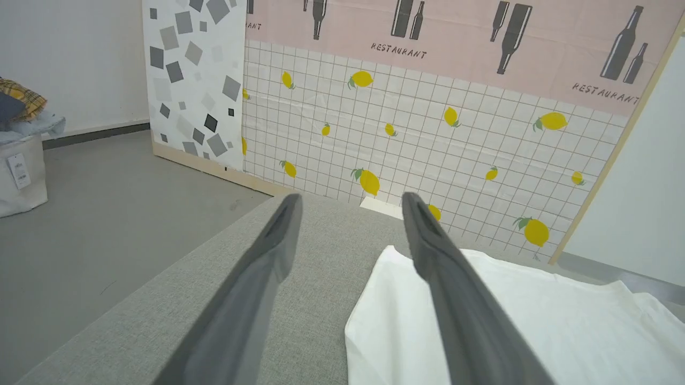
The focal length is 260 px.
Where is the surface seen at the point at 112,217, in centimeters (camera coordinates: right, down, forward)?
(-81.5, 12.8, 91.5)

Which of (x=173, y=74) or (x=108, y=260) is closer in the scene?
(x=108, y=260)

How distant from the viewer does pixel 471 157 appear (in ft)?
2.809

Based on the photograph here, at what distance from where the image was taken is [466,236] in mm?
948

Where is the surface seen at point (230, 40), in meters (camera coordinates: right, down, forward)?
(-0.415, -0.537, 0.990)

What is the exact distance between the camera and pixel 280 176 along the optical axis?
113.8cm

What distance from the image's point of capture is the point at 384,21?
808 mm

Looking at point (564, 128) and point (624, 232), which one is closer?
point (564, 128)

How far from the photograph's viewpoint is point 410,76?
2.744ft

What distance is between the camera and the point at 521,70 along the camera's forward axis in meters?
0.736

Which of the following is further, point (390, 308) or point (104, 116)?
point (104, 116)

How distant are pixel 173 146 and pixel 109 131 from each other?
553 mm

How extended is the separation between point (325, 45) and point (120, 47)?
1.285 m

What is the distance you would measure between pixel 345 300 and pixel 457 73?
76.8 centimetres

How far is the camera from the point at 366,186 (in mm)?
1018

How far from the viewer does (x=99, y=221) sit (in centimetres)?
88.6

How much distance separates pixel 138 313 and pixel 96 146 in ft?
5.343

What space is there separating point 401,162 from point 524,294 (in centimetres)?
64.7

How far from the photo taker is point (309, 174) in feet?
3.560

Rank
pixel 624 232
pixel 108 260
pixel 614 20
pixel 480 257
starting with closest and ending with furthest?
pixel 480 257 → pixel 614 20 → pixel 108 260 → pixel 624 232

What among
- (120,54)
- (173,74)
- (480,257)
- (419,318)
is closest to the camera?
(419,318)

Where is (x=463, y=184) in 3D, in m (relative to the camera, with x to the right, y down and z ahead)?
(0.421, 0.007, 0.893)

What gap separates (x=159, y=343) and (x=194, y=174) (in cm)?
120.0
